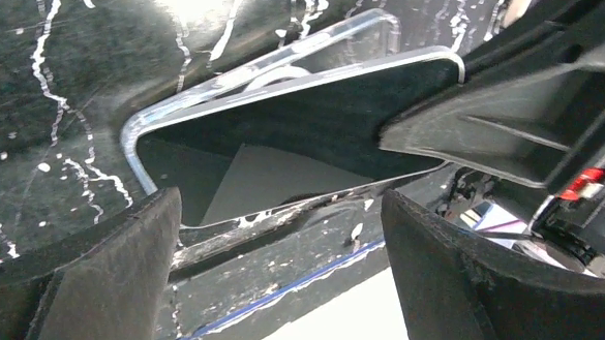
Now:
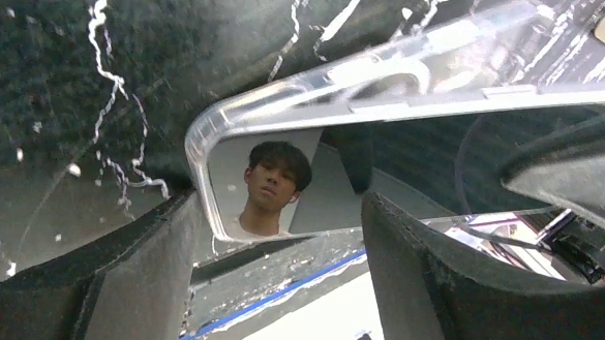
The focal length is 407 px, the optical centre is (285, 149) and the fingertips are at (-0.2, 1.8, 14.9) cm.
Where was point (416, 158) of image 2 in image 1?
[296, 135]
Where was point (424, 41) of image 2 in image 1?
[290, 51]
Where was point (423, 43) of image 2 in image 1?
[289, 52]
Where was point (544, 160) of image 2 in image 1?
[396, 120]
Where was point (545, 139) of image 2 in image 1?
[391, 104]
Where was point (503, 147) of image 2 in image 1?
[362, 115]
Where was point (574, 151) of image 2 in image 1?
[415, 108]
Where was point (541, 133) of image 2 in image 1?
[385, 100]
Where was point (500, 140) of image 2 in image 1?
[354, 111]
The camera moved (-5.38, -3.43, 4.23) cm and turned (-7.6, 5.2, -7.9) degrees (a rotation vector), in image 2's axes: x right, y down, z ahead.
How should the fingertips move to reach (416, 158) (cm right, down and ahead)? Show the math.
In image 1: (296, 135)
Lens distortion: small
With the camera's turn undone = (296, 135) rotated by (7.6, -5.2, 7.9) degrees = (265, 80)
Parallax in x = 265 - 416 = -151 px
Pixels from centre = 265 - 285 = -20 px
Depth = (focal length × move right - pixels from centre × move ahead) / parallax = (407 × (-5.38) - (-20) × 4.23) / (-151) = (-2189.66 - (-84.6)) / (-151) = -2105.06 / (-151) = 13.9 cm
Right of the camera = (x - centre x) × depth / focal length = (416 - 285) × 13.9 / 407 = 4.5 cm
Down from the camera = (y - centre y) × depth / focal length = (158 - 149) × 13.9 / 407 = 0.3 cm
From the fingertips = (right, down, depth) - fingertips = (4.5, 0.3, 13.9) - (-0.2, 1.8, 14.9) = (4.7, -1.5, -1.0) cm
Between the fingers? maybe
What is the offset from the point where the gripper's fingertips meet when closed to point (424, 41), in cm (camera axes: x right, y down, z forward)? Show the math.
In image 1: (290, 51)
Lens distortion: small
With the camera's turn undone = (290, 51) rotated by (7.6, -5.2, 7.9) degrees = (270, -9)
Parallax in x = 270 - 424 = -154 px
Pixels from centre = 270 - 285 = -15 px
Depth = (focal length × move right - pixels from centre × move ahead) / parallax = (407 × (-5.38) - (-15) × 4.23) / (-154) = (-2189.66 - (-63.45)) / (-154) = -2126.21 / (-154) = 13.8 cm
Right of the camera = (x - centre x) × depth / focal length = (424 - 285) × 13.8 / 407 = 4.7 cm
Down from the camera = (y - centre y) × depth / focal length = (41 - 149) × 13.8 / 407 = -3.7 cm
From the fingertips = (right, down, depth) - fingertips = (4.7, -3.7, 13.8) - (-0.2, 1.8, 14.9) = (4.9, -5.5, -1.1) cm
Between the fingers? no
